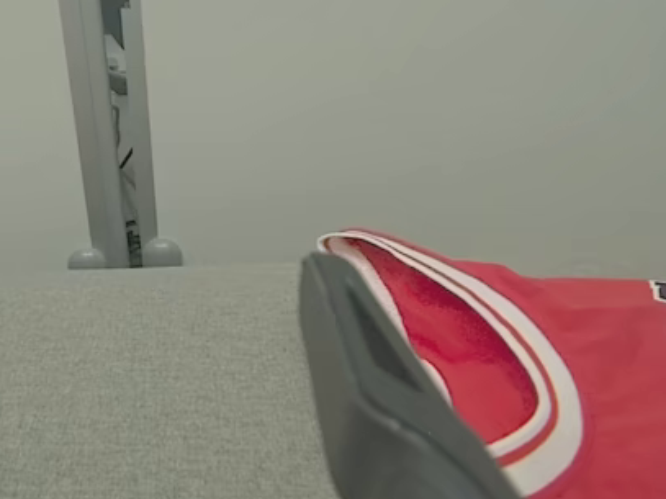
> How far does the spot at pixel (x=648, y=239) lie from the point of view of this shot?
826 mm.
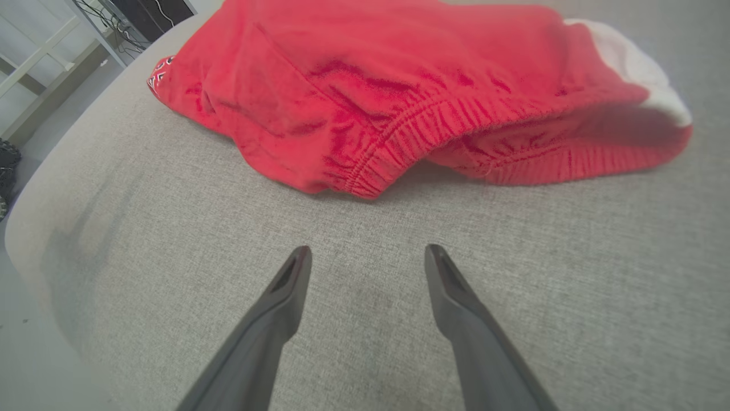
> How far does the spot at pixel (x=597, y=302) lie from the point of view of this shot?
98 mm.
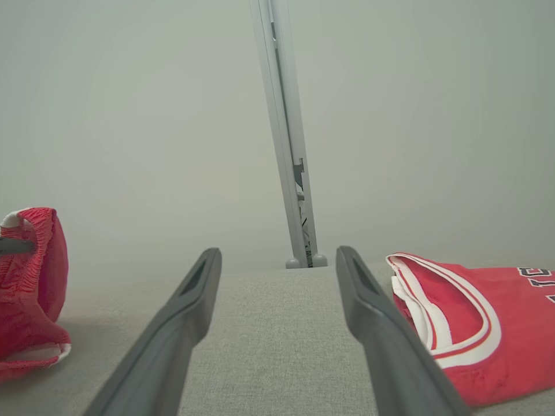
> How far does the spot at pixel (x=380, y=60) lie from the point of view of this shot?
604 mm.
